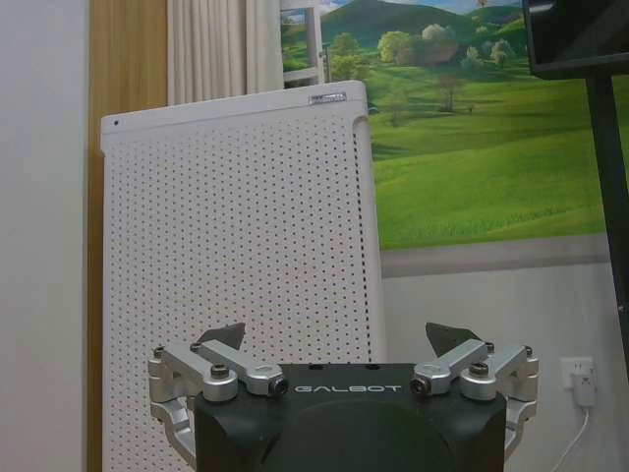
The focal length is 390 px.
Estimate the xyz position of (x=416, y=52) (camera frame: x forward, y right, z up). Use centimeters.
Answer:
(122.2, 31.9, 59.8)

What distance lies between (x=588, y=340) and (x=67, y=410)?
51.12 inches

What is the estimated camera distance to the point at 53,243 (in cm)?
81.3

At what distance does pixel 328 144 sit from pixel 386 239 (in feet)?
1.802

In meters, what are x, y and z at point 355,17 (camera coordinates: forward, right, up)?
(1.267, 0.131, 0.737)

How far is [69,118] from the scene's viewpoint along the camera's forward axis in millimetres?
835

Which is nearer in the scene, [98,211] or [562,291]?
[98,211]

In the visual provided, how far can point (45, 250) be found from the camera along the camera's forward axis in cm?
81.5

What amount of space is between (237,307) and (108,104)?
595 millimetres

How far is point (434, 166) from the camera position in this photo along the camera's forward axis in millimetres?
1185

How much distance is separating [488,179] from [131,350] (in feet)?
3.427

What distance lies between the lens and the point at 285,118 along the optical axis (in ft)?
2.386

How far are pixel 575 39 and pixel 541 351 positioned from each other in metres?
0.800

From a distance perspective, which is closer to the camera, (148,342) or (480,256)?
(148,342)

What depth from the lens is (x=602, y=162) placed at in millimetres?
985

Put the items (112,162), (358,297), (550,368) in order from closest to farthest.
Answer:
(358,297) < (112,162) < (550,368)

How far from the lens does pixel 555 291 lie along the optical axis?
3.602 ft

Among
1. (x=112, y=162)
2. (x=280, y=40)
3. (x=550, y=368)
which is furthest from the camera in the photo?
(x=280, y=40)

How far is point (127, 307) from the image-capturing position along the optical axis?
0.756 meters

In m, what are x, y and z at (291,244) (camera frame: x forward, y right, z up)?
(0.704, -0.044, -0.006)

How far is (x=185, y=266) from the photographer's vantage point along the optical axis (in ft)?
2.428

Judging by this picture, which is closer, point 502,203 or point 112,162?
point 112,162

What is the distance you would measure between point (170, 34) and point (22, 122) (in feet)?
1.800
